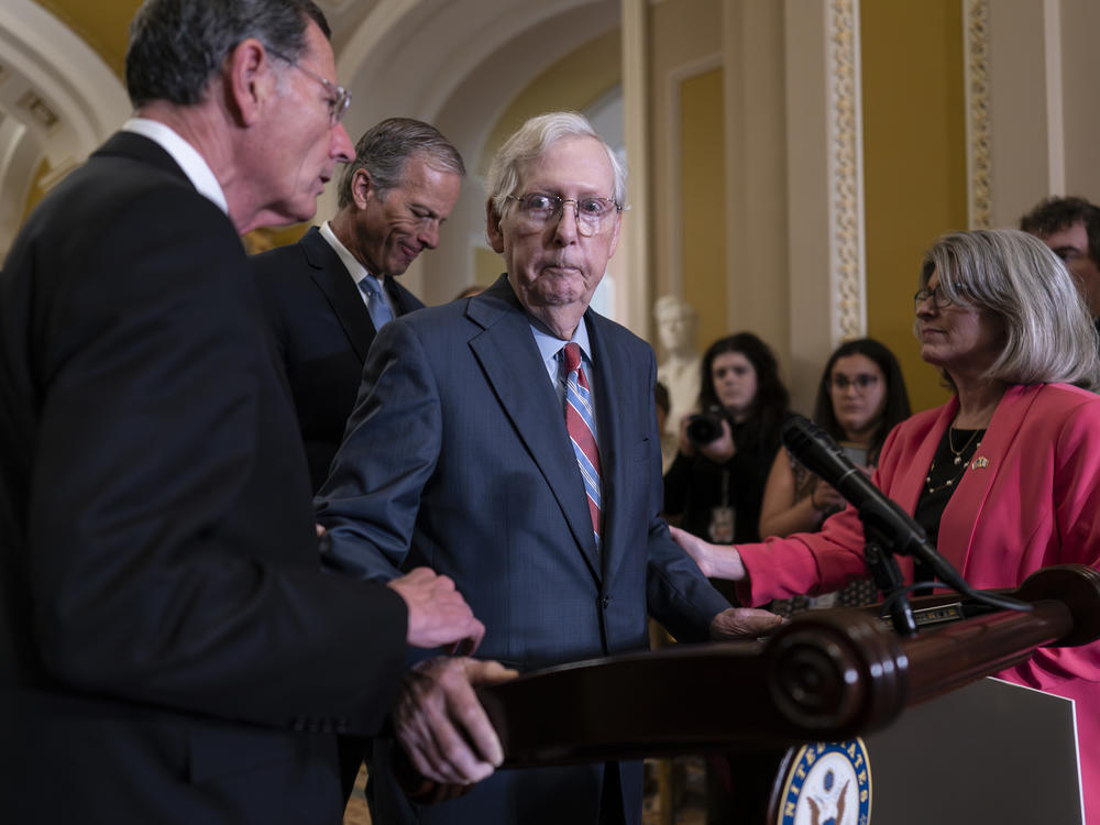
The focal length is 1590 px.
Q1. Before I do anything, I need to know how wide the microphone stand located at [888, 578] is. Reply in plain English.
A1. 0.03 m, roughly.

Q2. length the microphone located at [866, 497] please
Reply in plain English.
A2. Approximately 0.27 m.

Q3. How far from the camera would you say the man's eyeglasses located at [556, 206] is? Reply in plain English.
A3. I'd estimate 2.12 m.

